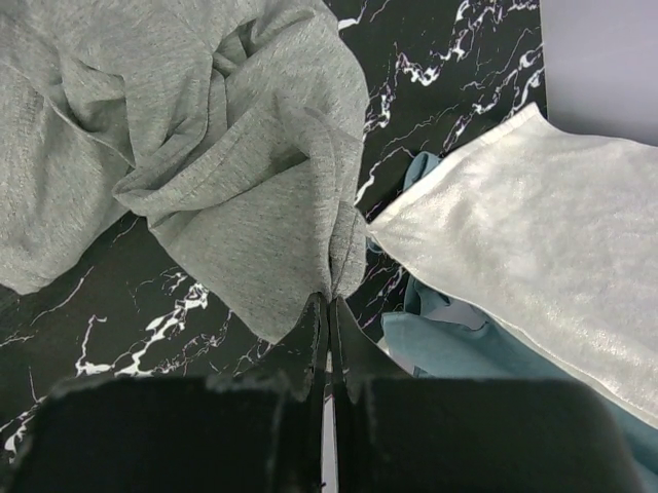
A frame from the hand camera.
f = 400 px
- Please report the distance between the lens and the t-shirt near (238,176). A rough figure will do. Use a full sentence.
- Looking through the camera, the t-shirt near (238,176) is about 187 mm away.
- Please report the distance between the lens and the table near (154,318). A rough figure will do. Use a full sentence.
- Looking through the camera, the table near (154,318) is about 326 mm away.
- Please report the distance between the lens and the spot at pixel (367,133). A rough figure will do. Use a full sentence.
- Looking through the camera, the spot at pixel (367,133) is about 393 mm away.
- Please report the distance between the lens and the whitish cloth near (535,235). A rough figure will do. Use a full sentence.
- Looking through the camera, the whitish cloth near (535,235) is about 426 mm away.
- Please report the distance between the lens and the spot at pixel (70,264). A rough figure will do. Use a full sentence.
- Looking through the camera, the spot at pixel (70,264) is about 249 mm away.
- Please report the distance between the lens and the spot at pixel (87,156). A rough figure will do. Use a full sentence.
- Looking through the camera, the spot at pixel (87,156) is about 229 mm away.
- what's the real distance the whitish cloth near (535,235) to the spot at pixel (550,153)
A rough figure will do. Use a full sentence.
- The Euclidean distance from the whitish cloth near (535,235) to the spot at pixel (550,153) measures 159 mm.
